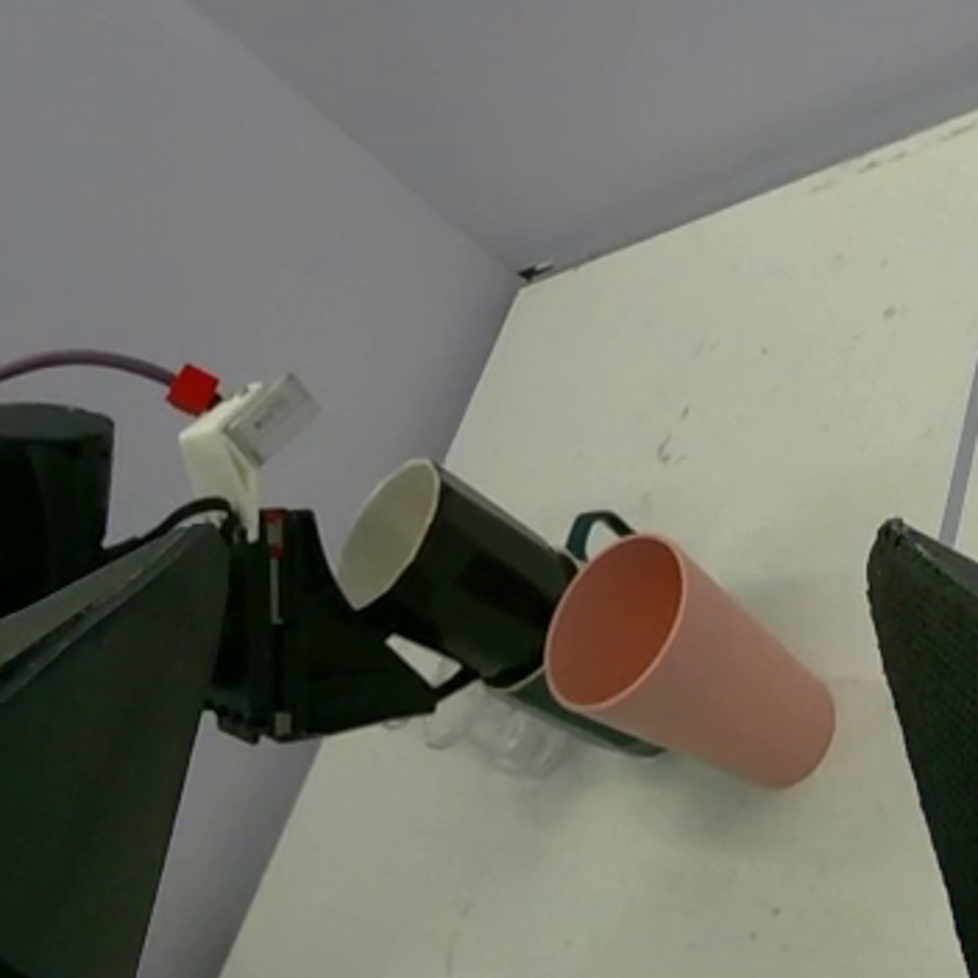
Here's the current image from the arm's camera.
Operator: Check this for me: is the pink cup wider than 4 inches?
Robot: No
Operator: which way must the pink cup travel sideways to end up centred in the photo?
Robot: left
